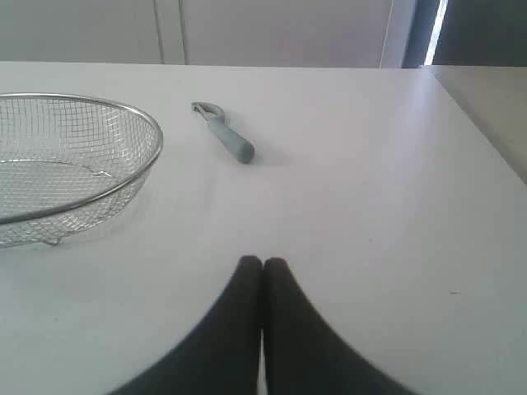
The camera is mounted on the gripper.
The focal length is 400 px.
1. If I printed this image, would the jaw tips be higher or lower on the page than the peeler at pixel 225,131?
Lower.
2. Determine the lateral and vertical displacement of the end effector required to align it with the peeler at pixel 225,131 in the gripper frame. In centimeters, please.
4.2 centimeters left, 4.0 centimeters down.
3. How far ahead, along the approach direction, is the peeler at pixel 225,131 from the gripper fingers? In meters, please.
0.376 meters.
